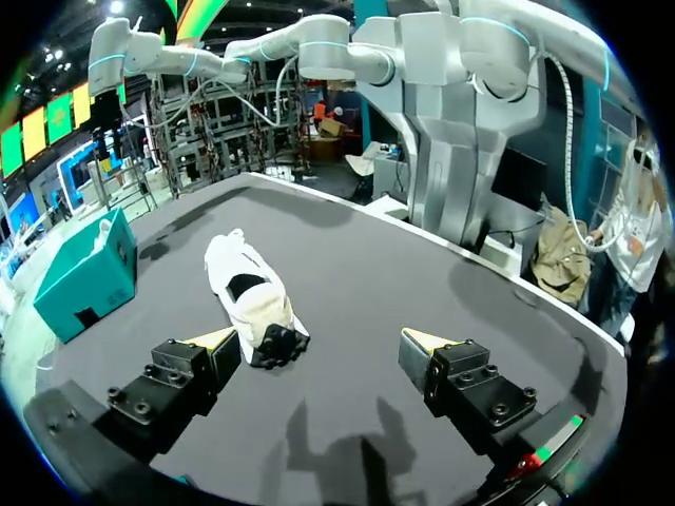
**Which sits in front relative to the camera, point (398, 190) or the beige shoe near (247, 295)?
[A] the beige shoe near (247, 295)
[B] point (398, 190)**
A

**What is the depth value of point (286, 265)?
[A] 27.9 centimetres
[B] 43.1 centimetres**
B

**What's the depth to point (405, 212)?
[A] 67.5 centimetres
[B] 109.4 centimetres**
B

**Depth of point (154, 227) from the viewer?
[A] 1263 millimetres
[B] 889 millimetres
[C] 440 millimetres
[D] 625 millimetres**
D

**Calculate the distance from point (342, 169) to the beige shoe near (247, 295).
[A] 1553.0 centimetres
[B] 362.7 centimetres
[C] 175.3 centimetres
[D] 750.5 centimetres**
B

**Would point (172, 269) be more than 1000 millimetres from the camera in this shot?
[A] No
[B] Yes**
A

